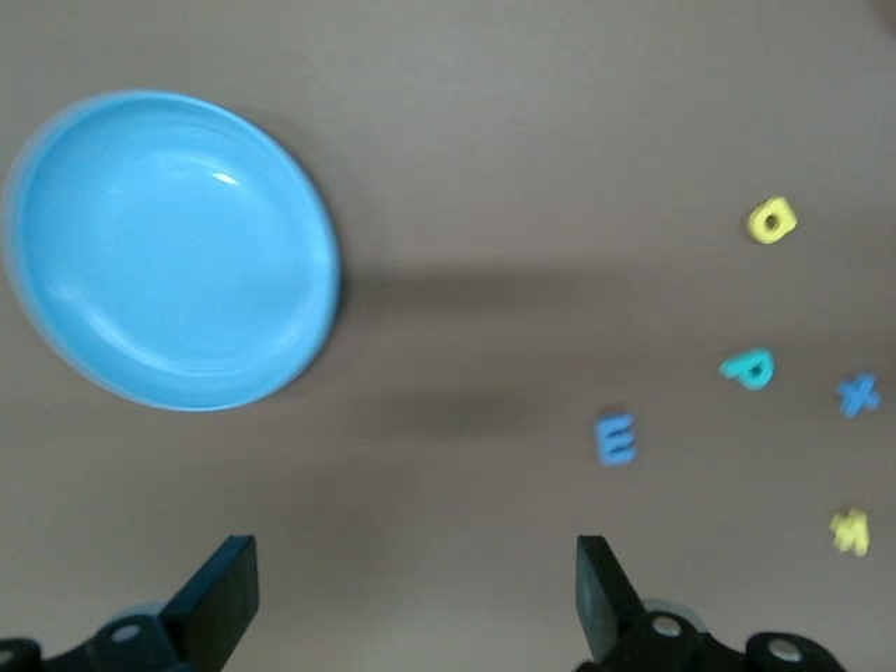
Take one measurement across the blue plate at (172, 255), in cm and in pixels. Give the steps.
Real size ≈ 19.6 cm
Edges: (172, 94), (172, 408)
Size in pixels = 408 - 94 = 314 px
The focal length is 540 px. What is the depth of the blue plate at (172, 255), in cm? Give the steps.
Depth = focal length · real size / size in pixels = 540 · 19.6 / 314 = 33.7 cm
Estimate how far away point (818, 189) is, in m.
0.351
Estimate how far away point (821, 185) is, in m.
0.350
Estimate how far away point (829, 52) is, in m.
0.328
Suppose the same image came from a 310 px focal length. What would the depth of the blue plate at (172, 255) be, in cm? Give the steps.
Depth = focal length · real size / size in pixels = 310 · 19.6 / 314 = 19.4 cm
